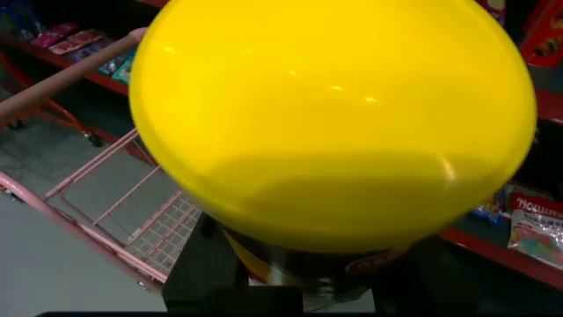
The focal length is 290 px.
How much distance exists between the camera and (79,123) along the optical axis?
1605 mm

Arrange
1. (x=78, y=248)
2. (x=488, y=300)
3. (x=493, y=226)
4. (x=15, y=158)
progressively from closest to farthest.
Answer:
(x=493, y=226), (x=488, y=300), (x=78, y=248), (x=15, y=158)

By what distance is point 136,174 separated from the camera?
4.994ft

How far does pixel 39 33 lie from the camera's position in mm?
1402

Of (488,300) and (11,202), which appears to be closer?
(488,300)

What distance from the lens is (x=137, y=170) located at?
1540mm

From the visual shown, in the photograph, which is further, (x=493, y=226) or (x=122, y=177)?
(x=122, y=177)

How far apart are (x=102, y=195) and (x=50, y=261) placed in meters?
0.358

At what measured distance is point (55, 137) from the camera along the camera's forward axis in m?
1.727

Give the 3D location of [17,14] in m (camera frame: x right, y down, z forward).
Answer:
(-1.277, -0.706, 1.364)

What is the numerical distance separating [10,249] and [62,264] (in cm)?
28.7

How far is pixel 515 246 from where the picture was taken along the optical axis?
0.702m

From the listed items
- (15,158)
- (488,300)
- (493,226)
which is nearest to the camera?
(493,226)

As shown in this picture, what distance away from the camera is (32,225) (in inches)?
55.08

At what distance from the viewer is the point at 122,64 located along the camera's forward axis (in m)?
1.146

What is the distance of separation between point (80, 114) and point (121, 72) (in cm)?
73.0

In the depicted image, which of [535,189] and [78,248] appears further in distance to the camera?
[78,248]

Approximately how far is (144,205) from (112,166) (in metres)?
0.360

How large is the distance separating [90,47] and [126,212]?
76.6 cm

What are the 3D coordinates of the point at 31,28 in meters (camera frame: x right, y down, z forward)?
(-1.250, -0.660, 1.407)

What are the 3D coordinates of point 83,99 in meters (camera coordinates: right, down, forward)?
(-1.195, -0.370, 1.693)

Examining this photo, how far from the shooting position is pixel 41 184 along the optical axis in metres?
1.548

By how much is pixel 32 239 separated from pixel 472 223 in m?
1.819
